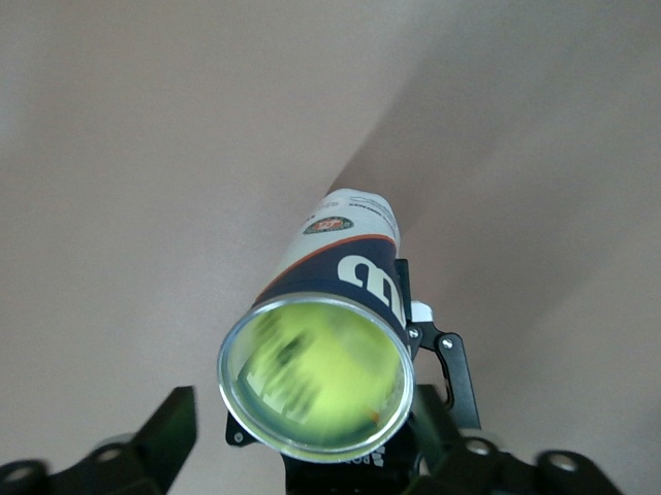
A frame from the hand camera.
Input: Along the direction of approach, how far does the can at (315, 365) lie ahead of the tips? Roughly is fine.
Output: approximately 0.01 m
